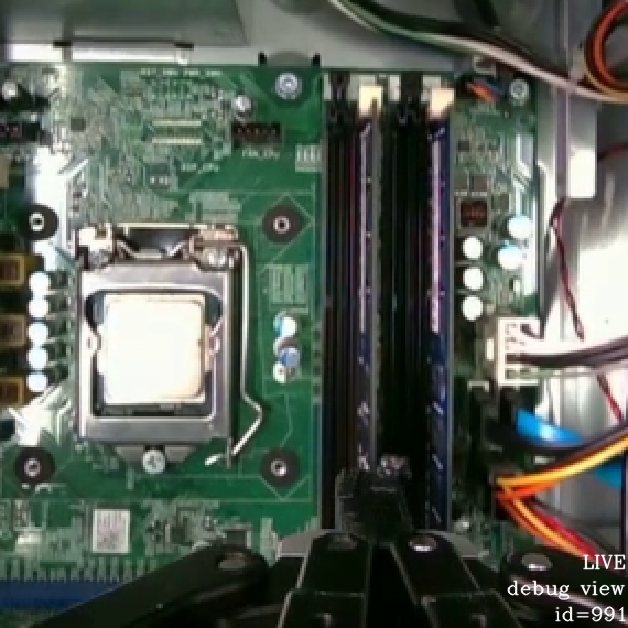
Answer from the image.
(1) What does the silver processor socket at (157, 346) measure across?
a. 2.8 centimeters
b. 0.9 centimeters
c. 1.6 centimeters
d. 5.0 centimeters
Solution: d. 5.0 centimeters
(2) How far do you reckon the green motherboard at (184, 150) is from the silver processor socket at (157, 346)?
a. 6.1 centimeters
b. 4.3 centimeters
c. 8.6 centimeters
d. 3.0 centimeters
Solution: a. 6.1 centimeters
